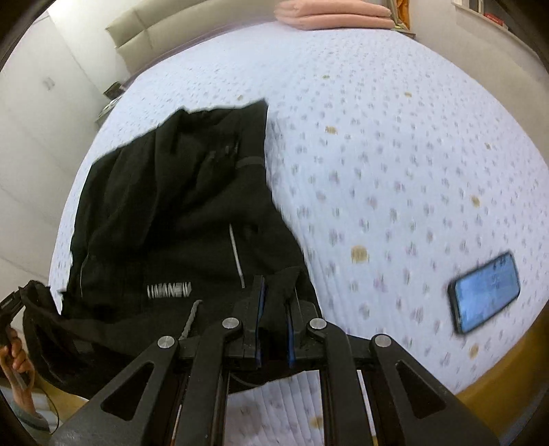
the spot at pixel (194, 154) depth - 24.6 centimetres.
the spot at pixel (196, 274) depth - 22.6 centimetres.
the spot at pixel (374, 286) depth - 19.7 centimetres.
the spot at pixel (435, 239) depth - 19.5 centimetres.
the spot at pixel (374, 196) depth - 23.4 centimetres.
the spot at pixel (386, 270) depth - 19.9 centimetres.
